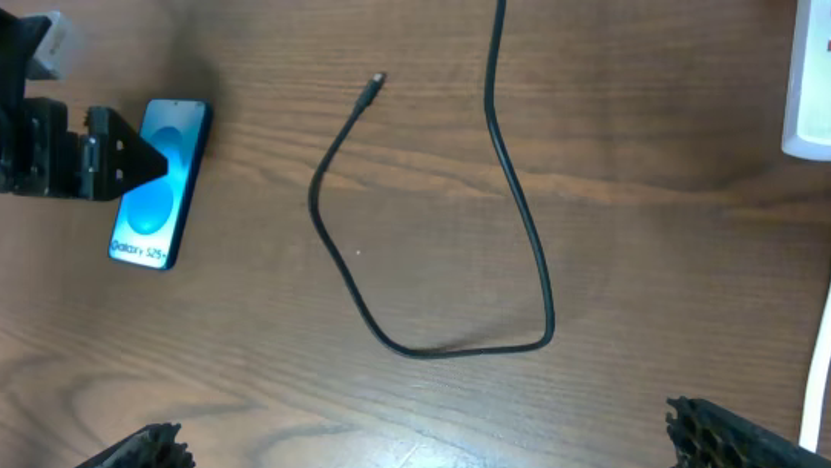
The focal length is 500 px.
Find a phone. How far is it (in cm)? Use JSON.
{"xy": [147, 230], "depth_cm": 43.9}
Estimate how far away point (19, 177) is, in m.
0.335
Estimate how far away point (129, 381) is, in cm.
43.4
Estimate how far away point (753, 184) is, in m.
0.305
